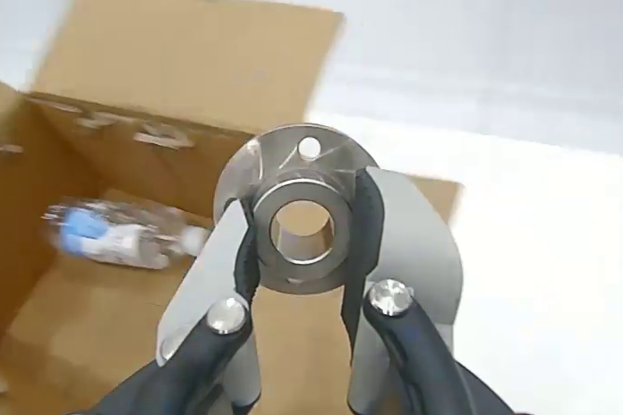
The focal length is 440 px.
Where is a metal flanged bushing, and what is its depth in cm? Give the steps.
Location: (291, 165)
Opposite edges: (266, 286), (310, 124)
Span in the image = sqrt((310 - 266)^2 + (286 - 124)^2) = 168 px
True span ≈ 5.8 cm
Depth = focal length * true span / span in the image = 440 * 5.8 / 168 = 15.2 cm
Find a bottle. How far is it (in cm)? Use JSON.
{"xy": [148, 233], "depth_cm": 42.9}
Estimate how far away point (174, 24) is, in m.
0.390
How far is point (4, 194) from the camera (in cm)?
41.9
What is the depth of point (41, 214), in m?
0.461
